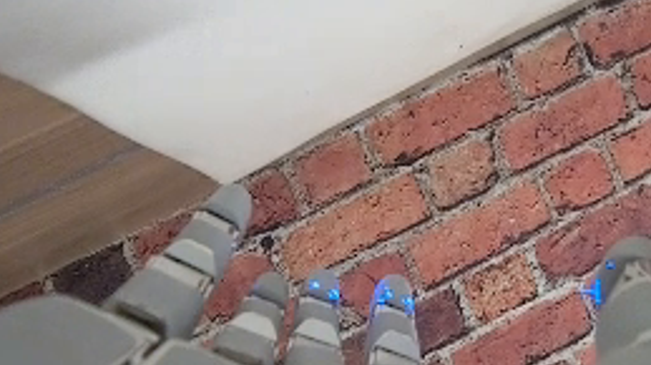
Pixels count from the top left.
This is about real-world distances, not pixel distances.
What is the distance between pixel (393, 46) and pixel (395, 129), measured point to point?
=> around 0.266 meters
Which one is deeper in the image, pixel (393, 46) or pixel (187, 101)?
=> pixel (393, 46)
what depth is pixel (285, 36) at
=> around 0.316 meters
